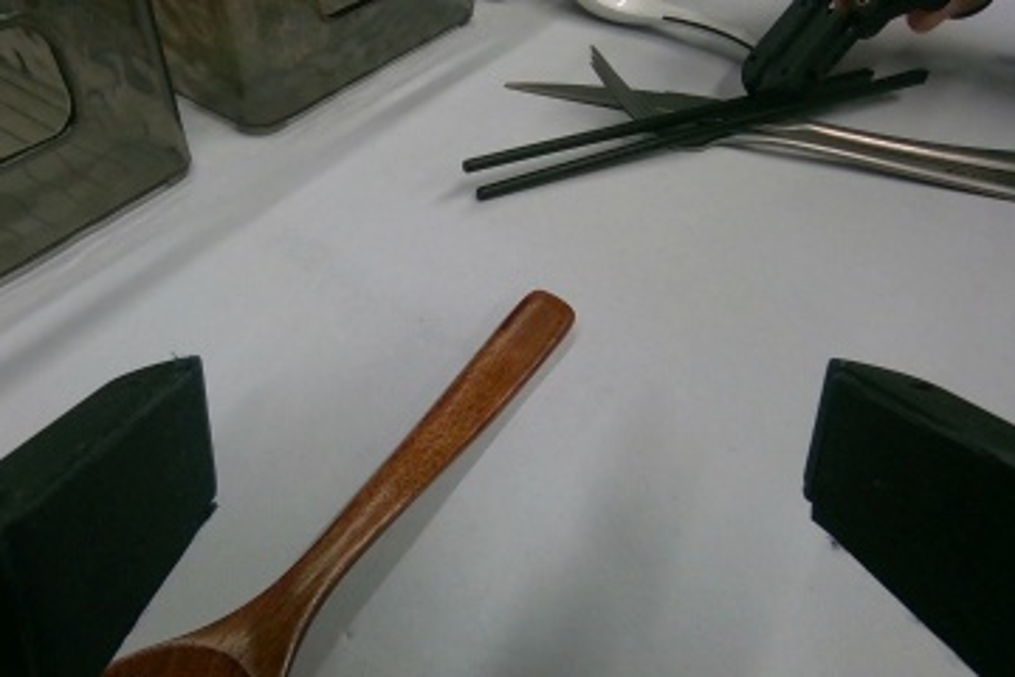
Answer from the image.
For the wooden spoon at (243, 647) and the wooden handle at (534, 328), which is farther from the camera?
I'd go with the wooden handle.
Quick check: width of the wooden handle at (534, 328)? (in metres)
Probably around 0.011 metres.
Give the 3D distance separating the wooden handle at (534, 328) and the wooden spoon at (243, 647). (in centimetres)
It's about 10.3 centimetres.
